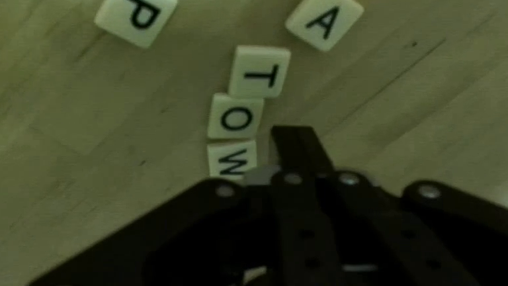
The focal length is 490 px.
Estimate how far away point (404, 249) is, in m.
0.09
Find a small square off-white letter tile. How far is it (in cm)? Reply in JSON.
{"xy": [261, 62], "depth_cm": 16.4}
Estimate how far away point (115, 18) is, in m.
0.14
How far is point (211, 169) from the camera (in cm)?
19.2
